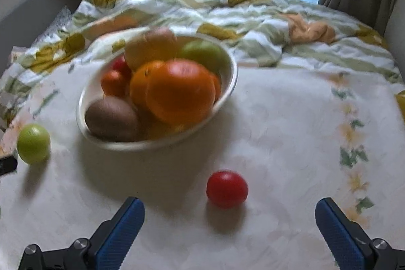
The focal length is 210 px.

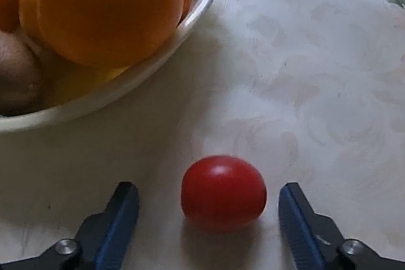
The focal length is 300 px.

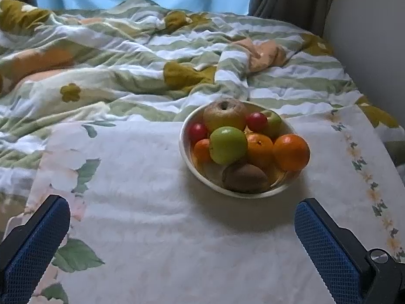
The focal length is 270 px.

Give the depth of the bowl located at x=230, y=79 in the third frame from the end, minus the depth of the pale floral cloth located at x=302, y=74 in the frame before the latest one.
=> 5.5 cm
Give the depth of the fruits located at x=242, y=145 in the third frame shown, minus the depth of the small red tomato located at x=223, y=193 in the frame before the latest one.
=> 25.2 cm
